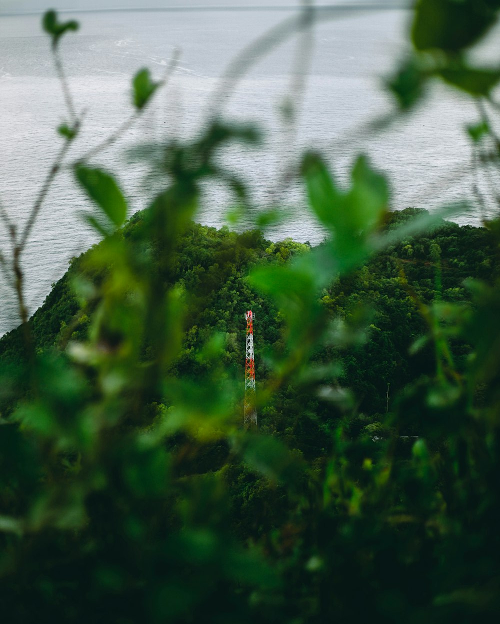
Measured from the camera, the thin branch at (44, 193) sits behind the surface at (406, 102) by 5.7 inches.
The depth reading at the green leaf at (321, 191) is 16.8 inches.
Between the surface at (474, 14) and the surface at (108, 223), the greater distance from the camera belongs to the surface at (108, 223).
